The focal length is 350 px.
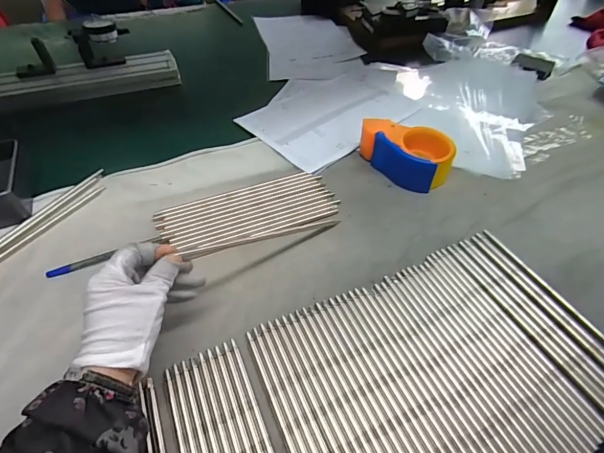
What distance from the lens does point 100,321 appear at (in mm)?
271

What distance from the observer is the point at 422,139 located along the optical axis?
499 mm

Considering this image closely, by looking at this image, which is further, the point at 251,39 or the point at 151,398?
the point at 251,39

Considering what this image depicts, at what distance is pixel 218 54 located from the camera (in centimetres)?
91.3

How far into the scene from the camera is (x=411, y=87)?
0.690m

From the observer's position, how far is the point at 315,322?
0.366m

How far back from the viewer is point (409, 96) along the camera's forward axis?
0.667 m

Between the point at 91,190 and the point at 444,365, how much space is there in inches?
19.95

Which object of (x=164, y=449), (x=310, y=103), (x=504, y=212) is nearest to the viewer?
(x=164, y=449)

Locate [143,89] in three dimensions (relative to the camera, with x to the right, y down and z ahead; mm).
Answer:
(-313, -273, 722)

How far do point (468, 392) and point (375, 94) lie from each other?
0.561m

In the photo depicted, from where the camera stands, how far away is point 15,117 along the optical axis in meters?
0.656

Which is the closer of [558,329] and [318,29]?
[558,329]

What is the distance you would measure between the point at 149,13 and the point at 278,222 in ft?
2.937

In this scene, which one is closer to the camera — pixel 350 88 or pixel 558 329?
pixel 558 329

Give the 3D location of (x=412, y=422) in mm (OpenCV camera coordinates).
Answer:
(98, 172, 299)

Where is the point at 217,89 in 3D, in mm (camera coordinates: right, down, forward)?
(-193, -316, 825)

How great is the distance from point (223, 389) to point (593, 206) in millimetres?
529

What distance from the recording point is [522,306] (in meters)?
0.371

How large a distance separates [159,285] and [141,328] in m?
0.040

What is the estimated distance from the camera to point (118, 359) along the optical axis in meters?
0.265

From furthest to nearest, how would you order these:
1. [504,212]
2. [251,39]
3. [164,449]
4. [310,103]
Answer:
[251,39] > [310,103] > [504,212] > [164,449]

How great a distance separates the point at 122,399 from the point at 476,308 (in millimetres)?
345
